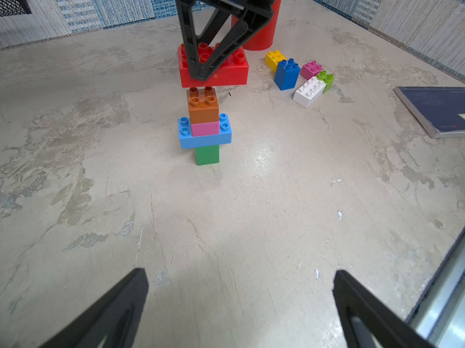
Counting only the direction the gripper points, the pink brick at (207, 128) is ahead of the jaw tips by 6 inches.
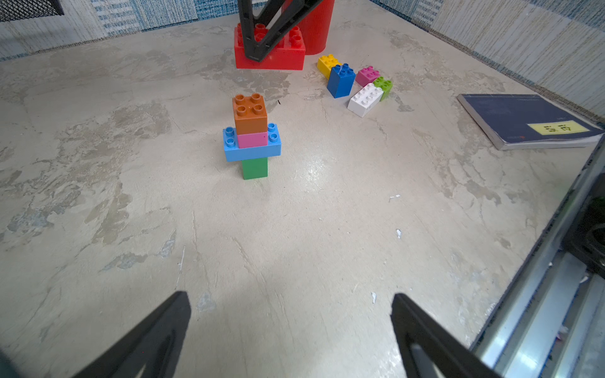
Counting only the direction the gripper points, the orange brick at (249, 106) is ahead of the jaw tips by 6 inches.
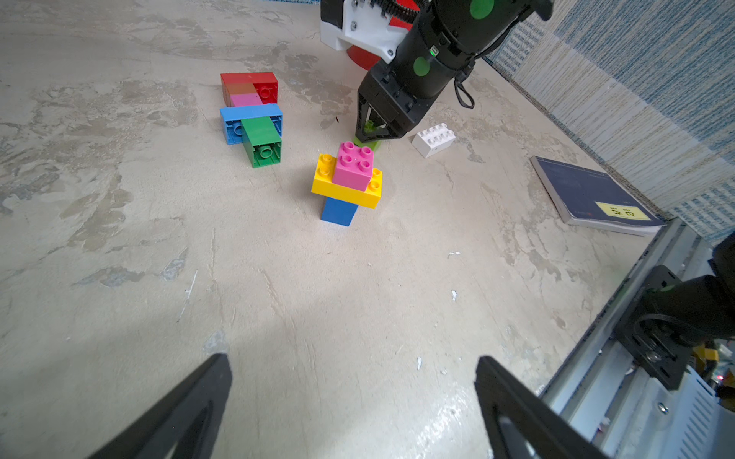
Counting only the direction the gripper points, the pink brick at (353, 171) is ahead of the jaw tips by 6 inches.
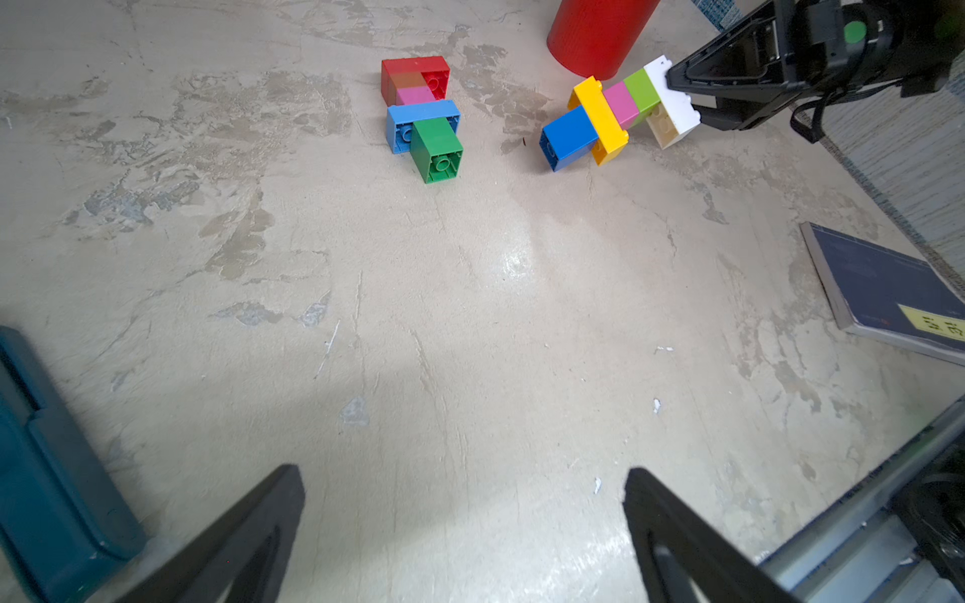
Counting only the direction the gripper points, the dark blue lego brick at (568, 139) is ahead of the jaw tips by 10 inches.
